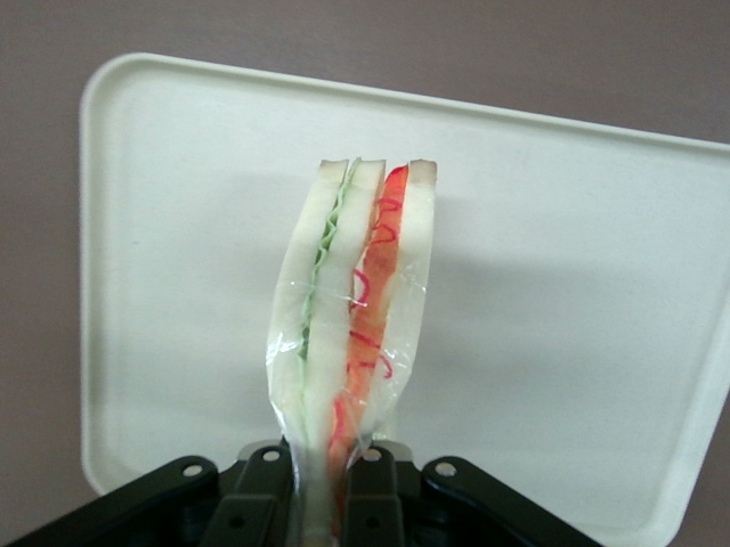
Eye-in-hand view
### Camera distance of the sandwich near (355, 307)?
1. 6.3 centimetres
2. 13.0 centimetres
2. 13.0 centimetres

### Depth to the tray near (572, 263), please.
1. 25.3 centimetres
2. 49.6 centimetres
1. 25.3 centimetres

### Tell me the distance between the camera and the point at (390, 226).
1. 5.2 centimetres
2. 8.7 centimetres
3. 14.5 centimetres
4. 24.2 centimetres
3. 14.5 centimetres

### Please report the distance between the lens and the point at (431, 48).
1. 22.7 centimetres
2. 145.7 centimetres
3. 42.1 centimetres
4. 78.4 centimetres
1. 22.7 centimetres

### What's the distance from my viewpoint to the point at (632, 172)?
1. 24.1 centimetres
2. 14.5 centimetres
1. 24.1 centimetres

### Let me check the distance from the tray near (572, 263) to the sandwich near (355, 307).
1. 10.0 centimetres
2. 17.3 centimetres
2. 17.3 centimetres

